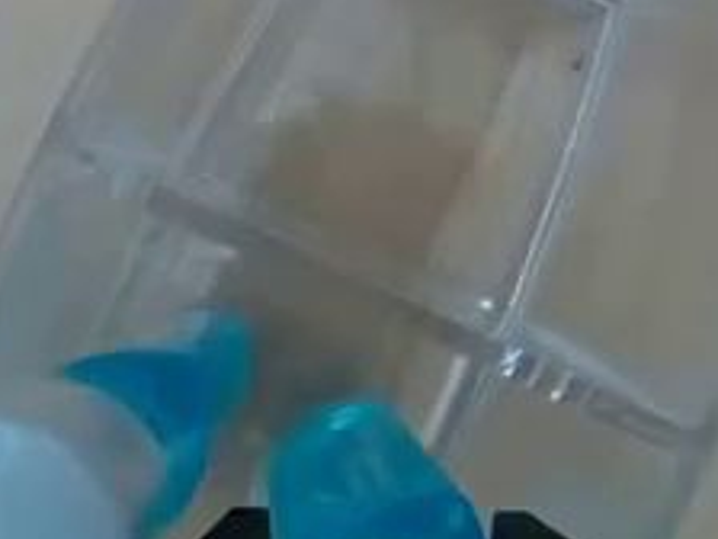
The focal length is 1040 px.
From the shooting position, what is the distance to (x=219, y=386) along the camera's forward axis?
6.26 inches

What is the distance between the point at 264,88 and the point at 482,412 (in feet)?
0.213

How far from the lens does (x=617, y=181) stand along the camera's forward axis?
0.176 meters

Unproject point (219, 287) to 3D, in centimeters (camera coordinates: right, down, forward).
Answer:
(-2.4, 0.3, 17.3)

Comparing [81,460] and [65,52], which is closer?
[81,460]

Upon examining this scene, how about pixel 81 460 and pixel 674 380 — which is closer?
pixel 81 460

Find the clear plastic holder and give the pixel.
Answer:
(373, 174)

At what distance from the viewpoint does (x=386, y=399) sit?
0.578 ft

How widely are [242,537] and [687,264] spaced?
0.109m

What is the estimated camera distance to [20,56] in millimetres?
169

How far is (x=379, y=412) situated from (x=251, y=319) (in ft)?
0.092

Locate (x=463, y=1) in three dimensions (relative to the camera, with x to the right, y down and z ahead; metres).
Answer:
(0.016, -0.042, 0.173)

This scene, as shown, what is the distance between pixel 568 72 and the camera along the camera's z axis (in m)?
0.175

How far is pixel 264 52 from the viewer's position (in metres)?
0.171

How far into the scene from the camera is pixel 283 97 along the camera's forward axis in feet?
0.564

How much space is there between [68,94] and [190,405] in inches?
2.45

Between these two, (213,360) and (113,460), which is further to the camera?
(213,360)

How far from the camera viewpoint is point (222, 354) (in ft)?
0.542
